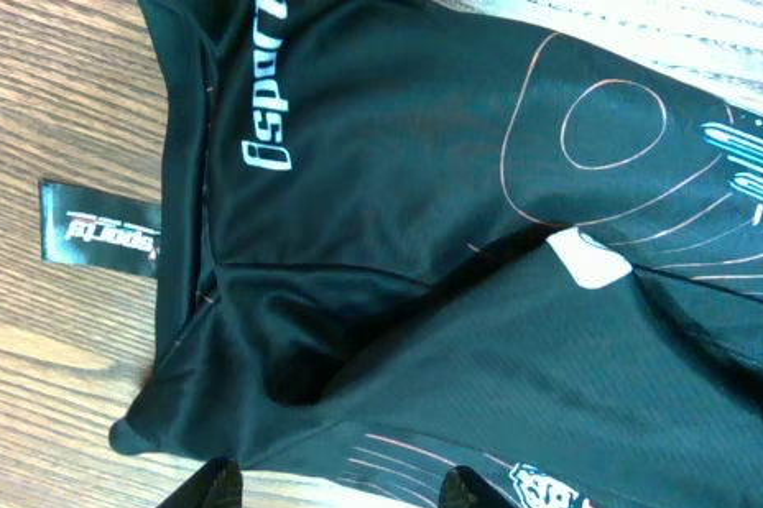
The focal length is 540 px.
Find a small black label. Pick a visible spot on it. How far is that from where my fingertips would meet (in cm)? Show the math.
Where the fingertips would meet: at (339, 486), depth ≈ 9.5 cm
Small black label: at (99, 224), depth ≈ 19.0 cm
Ahead = object depth − fingertip depth = 19.0 − 9.5 = 9.5 cm
Right of the fingertips ≈ -8.7 cm
Down from the fingertips ≈ -6.0 cm
Total distance = √(ahead² + right² + down²) = √(9.5² + (-8.7)² + (-6.0)²) = 14.2 cm
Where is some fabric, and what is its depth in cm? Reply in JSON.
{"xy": [617, 360], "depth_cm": 17.2}
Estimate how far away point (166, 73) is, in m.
0.161
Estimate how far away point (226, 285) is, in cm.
18.7
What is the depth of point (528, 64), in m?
0.143
